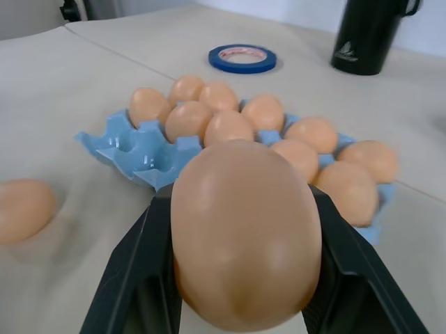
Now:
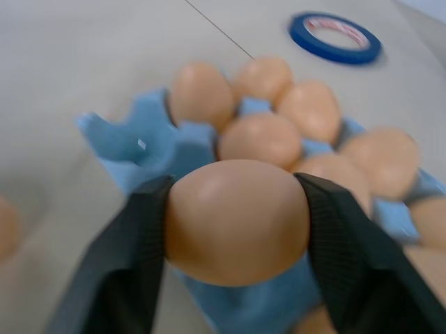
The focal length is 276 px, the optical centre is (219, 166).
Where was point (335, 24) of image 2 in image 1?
[242, 49]
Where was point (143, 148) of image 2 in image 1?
[119, 148]
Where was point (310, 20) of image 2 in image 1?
[224, 51]
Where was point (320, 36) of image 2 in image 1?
[231, 60]
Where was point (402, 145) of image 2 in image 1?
[271, 102]
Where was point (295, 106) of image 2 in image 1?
[208, 98]
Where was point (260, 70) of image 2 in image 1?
[183, 84]
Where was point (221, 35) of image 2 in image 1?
[158, 75]
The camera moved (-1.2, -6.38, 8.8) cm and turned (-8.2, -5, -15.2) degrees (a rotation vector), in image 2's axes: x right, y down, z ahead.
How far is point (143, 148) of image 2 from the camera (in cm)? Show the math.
In image 1: (119, 148)
Lens distortion: small
Without the rotation = (119, 148) rotated by (8.2, 5, 15.2) degrees = (156, 86)
Shift in y = 86 - 148 = -62 px
Pixels from centre = 86 - 166 = -80 px
Depth = (focal length · move down - pixels from centre · move ahead) / shift = (276 · (-6.38) - (-80) · 8.8) / (-62) = (-1760.88 - (-704)) / (-62) = -1056.88 / (-62) = 17.0 cm
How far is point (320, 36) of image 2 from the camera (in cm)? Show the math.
In image 1: (231, 60)
Lens distortion: small
Without the rotation = (231, 60) rotated by (8.2, 5, 15.2) degrees = (292, 21)
Shift in x = 292 - 320 = -28 px
Pixels from centre = 292 - 219 = 73 px
Depth = (focal length · move right - pixels from centre · move ahead) / shift = (276 · (-1.2) - 73 · 8.8) / (-28) = (-331.2 - 642.4) / (-28) = -973.6 / (-28) = 34.8 cm
